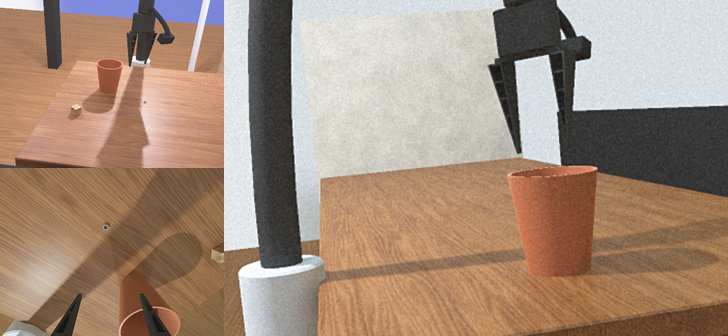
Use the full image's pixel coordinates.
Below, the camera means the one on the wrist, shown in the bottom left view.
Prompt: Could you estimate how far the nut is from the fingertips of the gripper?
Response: 12.0 cm

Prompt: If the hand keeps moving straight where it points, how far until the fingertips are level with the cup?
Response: 2.4 cm

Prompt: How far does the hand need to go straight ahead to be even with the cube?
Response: 10.9 cm

